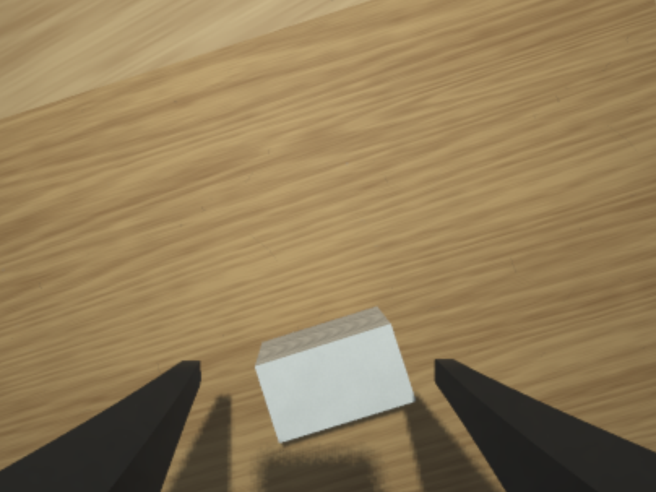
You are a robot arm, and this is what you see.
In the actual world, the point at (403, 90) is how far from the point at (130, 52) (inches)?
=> That's roughly 5.9 in.
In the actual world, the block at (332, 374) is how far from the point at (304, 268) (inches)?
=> That's roughly 2.4 in.
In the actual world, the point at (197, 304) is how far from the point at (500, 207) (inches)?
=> That's roughly 6.7 in.
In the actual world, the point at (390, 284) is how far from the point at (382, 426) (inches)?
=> That's roughly 3.0 in.
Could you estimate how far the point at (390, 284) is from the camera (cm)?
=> I'd estimate 26.3 cm.
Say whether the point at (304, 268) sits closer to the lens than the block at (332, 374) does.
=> No
